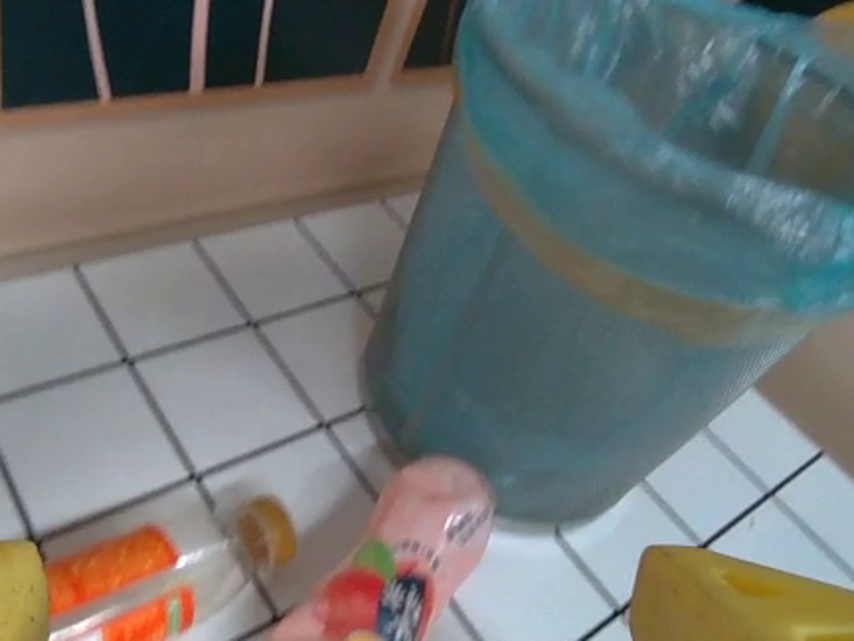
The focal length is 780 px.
Someone told to hand over the right one of the orange-labelled bottle at pixel column 125, row 600 and the pink bottle at pixel column 382, row 600, as seen in this photo, gives the orange-labelled bottle at pixel column 125, row 600. Was that wrong?
[A] no [B] yes
[B] yes
Nudging the orange-labelled bottle at pixel column 125, row 600 sideways with fingers on its left side in the camera's view: away from the gripper or toward the gripper?
[A] toward the gripper [B] away from the gripper
[A] toward the gripper
